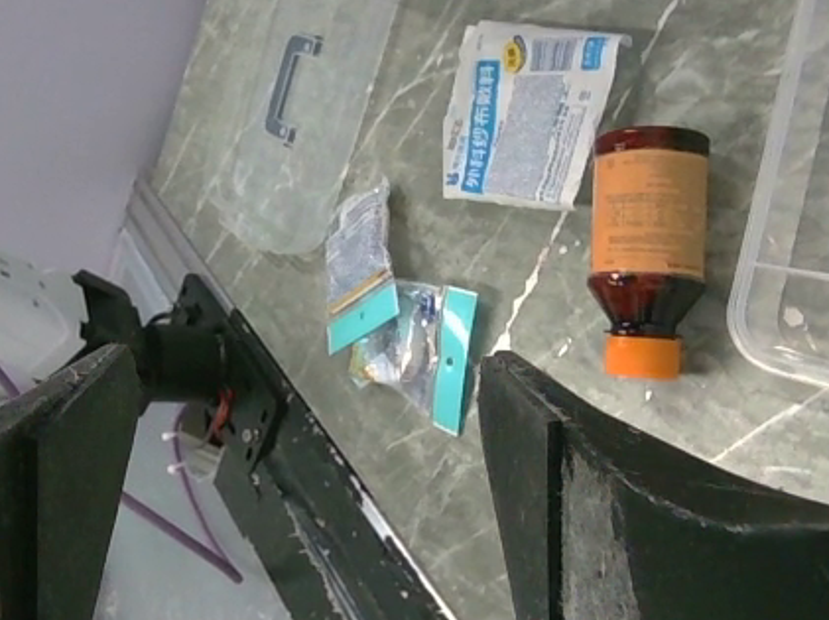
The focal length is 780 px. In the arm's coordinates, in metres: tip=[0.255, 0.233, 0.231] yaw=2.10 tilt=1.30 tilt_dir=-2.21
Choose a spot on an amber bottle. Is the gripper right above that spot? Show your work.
Amber bottle: pixel (648, 168)
Going straight down, the gripper lands at: (814, 387)
Offset right in the image: about -0.038 m
Offset up in the image: about 0.085 m
Image right, in the arm's axes = (cos(yaw), sin(yaw)) = (cos(2.10), sin(2.10)) = (-0.505, 0.863)
Image up, in the arm's axes = (-sin(yaw), cos(yaw)) = (-0.863, -0.505)
Move = offset right * image right + offset up * image up = -0.038 * (-0.505, 0.863) + 0.085 * (-0.863, -0.505) = (-0.054, -0.076) m
New position = tip + move = (0.255, 0.233) + (-0.054, -0.076) = (0.201, 0.157) m
Length of the move = sqrt((-0.054)^2 + (-0.076)^2) = 0.093 m
Lined up (within 0.02 m)? 0.093 >= 0.02, so no
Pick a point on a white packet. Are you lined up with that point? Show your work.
White packet: pixel (530, 83)
Going straight down, the gripper lands at: (814, 387)
Offset right in the image: about -0.111 m
Offset up in the image: about 0.153 m
Image right, in the arm's axes = (cos(yaw), sin(yaw)) = (cos(2.10), sin(2.10)) = (-0.505, 0.863)
Image up, in the arm's axes = (-sin(yaw), cos(yaw)) = (-0.863, -0.505)
Move = offset right * image right + offset up * image up = -0.111 * (-0.505, 0.863) + 0.153 * (-0.863, -0.505) = (-0.076, -0.173) m
New position = tip + move = (0.255, 0.233) + (-0.076, -0.173) = (0.179, 0.060) m
Length of the move = sqrt((-0.076)^2 + (-0.173)^2) = 0.189 m
Lined up (within 0.02 m)? 0.189 >= 0.02, so no
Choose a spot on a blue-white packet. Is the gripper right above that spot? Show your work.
Blue-white packet: pixel (416, 355)
Going straight down, the gripper lands at: (814, 387)
Offset right in the image: about -0.209 m
Offset up in the image: about 0.027 m
Image right, in the arm's axes = (cos(yaw), sin(yaw)) = (cos(2.10), sin(2.10)) = (-0.505, 0.863)
Image up, in the arm's axes = (-sin(yaw), cos(yaw)) = (-0.863, -0.505)
Move = offset right * image right + offset up * image up = -0.209 * (-0.505, 0.863) + 0.027 * (-0.863, -0.505) = (0.082, -0.194) m
New position = tip + move = (0.255, 0.233) + (0.082, -0.194) = (0.337, 0.039) m
Length of the move = sqrt(0.082^2 + (-0.194)^2) = 0.211 m
Lined up (within 0.02 m)? 0.211 >= 0.02, so no
